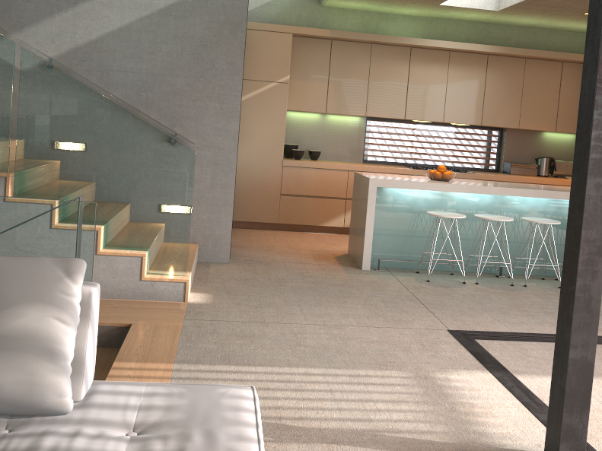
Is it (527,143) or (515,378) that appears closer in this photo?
(515,378)

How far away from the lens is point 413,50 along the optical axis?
28.1 feet

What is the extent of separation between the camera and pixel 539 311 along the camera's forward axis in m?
5.54

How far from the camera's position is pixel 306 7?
8718 mm

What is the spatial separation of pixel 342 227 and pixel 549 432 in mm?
5689

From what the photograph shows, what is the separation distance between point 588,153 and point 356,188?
4.39 m

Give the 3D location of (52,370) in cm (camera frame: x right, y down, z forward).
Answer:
(-78, 45, 219)

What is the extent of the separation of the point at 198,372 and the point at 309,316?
1359mm

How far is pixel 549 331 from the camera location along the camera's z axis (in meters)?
5.00

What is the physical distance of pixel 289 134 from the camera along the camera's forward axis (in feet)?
29.4

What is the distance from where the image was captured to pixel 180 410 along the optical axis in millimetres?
2314

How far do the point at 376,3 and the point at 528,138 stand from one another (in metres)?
2.96

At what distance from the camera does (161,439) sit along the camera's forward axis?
6.85 feet

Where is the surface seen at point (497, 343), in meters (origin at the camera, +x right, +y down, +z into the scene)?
(1.35, 0.80, 4.68)

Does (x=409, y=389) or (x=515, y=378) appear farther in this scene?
(x=515, y=378)

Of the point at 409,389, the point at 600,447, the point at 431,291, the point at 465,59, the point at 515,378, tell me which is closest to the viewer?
the point at 600,447

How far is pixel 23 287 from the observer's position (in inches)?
87.0

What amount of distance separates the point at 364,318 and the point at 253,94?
13.5 ft

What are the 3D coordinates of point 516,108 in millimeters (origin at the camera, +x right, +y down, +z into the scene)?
(2880, -1563, 8834)

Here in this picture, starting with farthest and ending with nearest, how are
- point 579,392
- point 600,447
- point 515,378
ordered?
1. point 515,378
2. point 600,447
3. point 579,392

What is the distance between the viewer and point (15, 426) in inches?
85.2

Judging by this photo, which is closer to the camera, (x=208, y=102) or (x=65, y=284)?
(x=65, y=284)

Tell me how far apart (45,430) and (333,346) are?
241 centimetres
